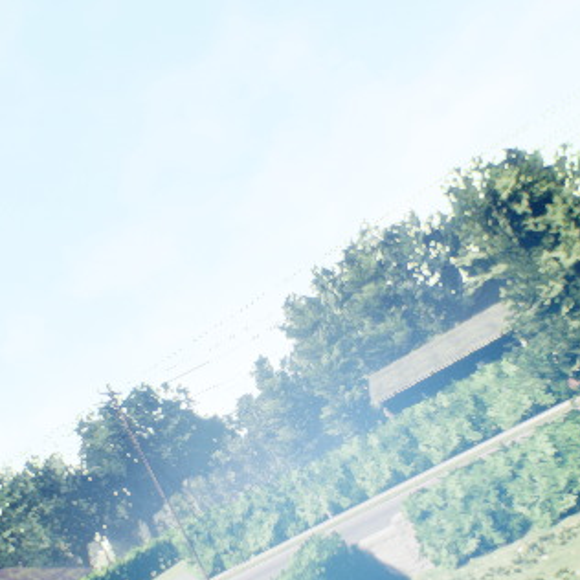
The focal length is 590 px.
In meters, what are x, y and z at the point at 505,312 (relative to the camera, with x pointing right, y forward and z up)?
(15.79, 43.94, -2.16)

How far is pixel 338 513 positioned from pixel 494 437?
9242mm

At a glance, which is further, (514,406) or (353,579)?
(514,406)

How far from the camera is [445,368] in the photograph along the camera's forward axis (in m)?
42.5

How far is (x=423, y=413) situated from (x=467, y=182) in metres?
18.8

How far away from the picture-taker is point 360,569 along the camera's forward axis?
42.4 feet

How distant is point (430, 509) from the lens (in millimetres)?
11982

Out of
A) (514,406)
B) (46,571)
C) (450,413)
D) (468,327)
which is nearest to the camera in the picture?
(514,406)

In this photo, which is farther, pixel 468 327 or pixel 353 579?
pixel 468 327

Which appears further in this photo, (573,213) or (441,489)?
(441,489)

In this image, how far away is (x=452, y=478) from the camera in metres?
12.1

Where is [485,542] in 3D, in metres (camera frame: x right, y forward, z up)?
(4.16, 11.74, -5.41)

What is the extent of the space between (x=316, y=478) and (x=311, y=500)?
1.18 m

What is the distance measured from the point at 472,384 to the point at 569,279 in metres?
17.9

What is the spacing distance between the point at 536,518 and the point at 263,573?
15.9 metres

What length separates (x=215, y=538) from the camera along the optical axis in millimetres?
30571

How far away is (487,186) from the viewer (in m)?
12.1

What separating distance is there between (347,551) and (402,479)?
18.1m

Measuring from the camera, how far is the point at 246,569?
26.5 metres

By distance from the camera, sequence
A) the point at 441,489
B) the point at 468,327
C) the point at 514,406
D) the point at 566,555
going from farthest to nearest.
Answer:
the point at 468,327
the point at 514,406
the point at 441,489
the point at 566,555

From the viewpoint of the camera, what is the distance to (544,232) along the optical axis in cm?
1201

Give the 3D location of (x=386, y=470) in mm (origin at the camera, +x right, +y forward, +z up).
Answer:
(4856, 28484, -9281)

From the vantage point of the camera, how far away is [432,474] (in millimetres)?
25926
